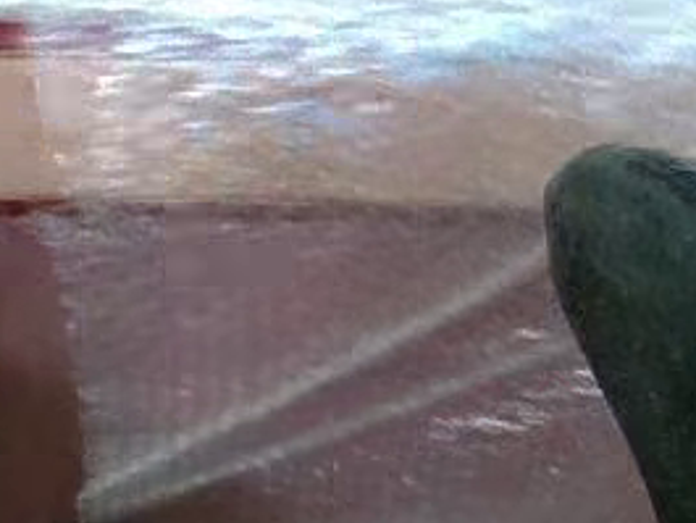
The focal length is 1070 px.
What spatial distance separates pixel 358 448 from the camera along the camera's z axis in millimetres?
519

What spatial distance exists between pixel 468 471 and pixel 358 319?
142 millimetres

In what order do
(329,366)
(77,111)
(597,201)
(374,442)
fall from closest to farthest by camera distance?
(597,201), (77,111), (329,366), (374,442)

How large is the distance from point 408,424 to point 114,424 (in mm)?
141

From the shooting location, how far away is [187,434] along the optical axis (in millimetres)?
455

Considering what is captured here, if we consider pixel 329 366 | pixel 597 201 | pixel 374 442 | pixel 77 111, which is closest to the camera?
pixel 597 201

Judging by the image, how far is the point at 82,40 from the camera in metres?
0.360

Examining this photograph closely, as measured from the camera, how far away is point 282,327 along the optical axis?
0.426 metres

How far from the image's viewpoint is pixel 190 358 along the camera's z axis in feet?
1.397

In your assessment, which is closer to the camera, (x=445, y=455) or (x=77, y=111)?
(x=77, y=111)

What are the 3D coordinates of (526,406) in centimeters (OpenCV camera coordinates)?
(7.8, 6.4, 50.3)

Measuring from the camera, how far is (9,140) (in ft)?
1.262

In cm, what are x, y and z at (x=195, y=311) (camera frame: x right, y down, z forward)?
(-6.0, 1.9, 41.3)

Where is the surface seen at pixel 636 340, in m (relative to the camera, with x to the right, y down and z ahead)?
(0.024, 0.006, 0.094)

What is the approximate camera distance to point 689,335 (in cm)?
8.6

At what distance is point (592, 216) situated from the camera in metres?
0.102

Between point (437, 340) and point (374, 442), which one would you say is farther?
point (374, 442)

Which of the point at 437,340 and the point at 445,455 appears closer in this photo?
the point at 437,340

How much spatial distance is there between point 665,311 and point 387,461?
45.3 cm

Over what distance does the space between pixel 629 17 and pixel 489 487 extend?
0.257m

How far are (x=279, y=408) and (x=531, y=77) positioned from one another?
0.586ft

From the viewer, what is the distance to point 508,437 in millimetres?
521

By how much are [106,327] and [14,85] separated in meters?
0.101
